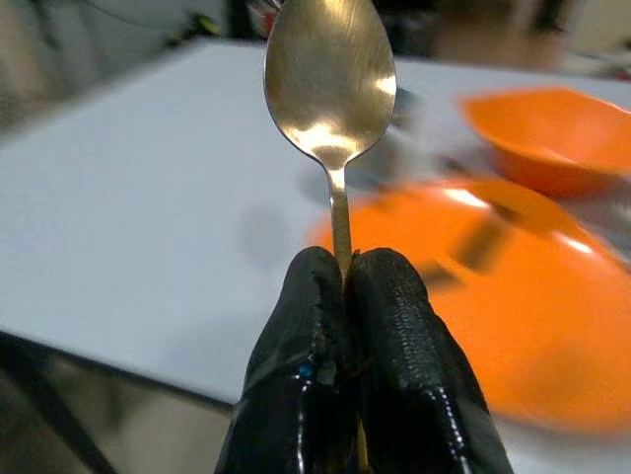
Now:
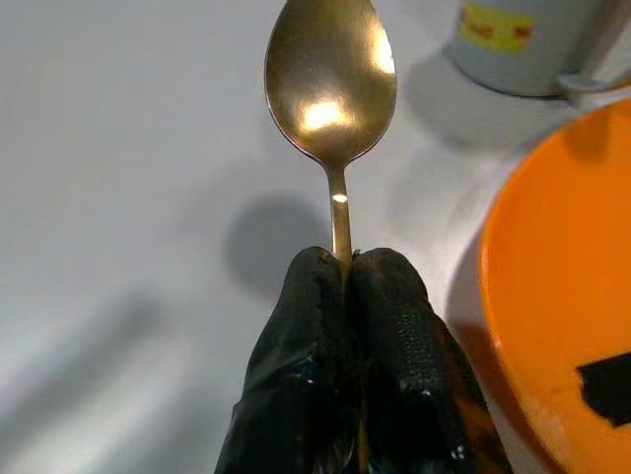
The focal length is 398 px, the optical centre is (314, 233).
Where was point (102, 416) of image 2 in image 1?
[132, 299]
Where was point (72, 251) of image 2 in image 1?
[120, 240]
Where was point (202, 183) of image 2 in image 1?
[190, 214]
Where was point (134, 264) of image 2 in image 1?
[152, 245]
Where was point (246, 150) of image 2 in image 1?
[215, 201]
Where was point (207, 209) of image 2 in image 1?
[192, 224]
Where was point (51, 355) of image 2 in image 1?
[108, 278]
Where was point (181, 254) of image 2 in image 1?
[177, 241]
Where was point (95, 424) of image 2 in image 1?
[129, 302]
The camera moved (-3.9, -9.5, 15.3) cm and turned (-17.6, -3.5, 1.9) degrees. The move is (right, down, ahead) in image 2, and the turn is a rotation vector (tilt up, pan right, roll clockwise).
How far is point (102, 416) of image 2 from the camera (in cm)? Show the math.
In image 1: (132, 299)
Lens distortion: small
Without the rotation = (132, 299) rotated by (17.6, 3.5, -1.9) degrees = (162, 181)
Shift in y = 181 - 416 = -235 px
Pixels from centre = 181 - 233 = -52 px
Depth = (focal length · move down - pixels from centre · move ahead) / shift = (398 · (-9.5) - (-52) · 15.3) / (-235) = (-3781 - (-795.6)) / (-235) = -2985.4 / (-235) = 12.7 cm
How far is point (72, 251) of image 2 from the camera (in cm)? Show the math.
In image 1: (120, 240)
Lens distortion: small
Without the rotation = (120, 240) rotated by (17.6, 3.5, -1.9) degrees = (141, 122)
Shift in y = 122 - 251 = -129 px
Pixels from centre = 122 - 233 = -111 px
Depth = (focal length · move down - pixels from centre · move ahead) / shift = (398 · (-9.5) - (-111) · 15.3) / (-129) = (-3781 - (-1698.3)) / (-129) = -2082.7 / (-129) = 16.1 cm
